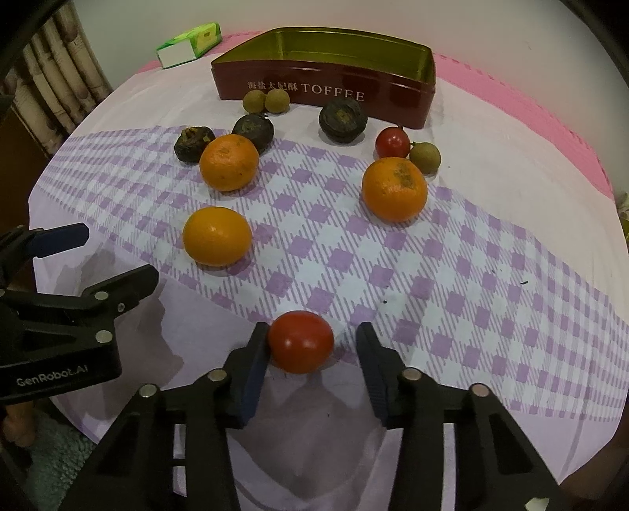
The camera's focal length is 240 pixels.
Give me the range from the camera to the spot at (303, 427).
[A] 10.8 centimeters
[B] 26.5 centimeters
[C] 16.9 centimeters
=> A
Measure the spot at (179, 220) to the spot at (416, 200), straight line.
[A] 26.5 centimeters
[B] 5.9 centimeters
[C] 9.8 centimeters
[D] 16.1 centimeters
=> D
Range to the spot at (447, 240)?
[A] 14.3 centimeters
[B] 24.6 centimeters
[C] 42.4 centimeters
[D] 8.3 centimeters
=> A
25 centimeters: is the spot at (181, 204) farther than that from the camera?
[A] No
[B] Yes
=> A
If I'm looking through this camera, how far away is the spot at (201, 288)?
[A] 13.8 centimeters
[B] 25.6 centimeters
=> A
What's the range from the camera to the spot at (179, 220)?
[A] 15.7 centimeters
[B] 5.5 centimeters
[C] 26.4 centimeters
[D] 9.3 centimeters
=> A
